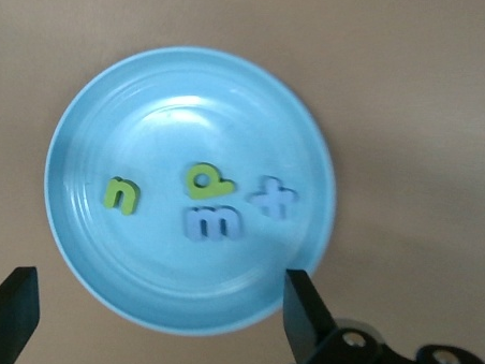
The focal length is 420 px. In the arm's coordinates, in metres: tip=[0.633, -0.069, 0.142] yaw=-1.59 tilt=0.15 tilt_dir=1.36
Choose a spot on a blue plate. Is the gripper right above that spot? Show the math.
Blue plate: at (189, 173)
Where the gripper would land: (200, 211)
Error right in the image ≈ -0.007 m
Error up in the image ≈ 0.027 m
Image right, in the arm's axes = (cos(yaw), sin(yaw)) = (cos(-1.59), sin(-1.59)) = (-0.019, -1.000)
Image up, in the arm's axes = (-sin(yaw), cos(yaw)) = (1.000, -0.019)
Move = error right × image right + error up × image up = -0.007 × (-0.019, -1.000) + 0.027 × (1.000, -0.019) = (0.027, 0.006) m
New position = tip + move = (0.633, -0.069) + (0.027, 0.006) = (0.660, -0.063) m
Length of the move = √(0.027² + 0.006²) = 0.028 m
Lined up (within 0.02 m)? 0.028 ≥ 0.02, so no
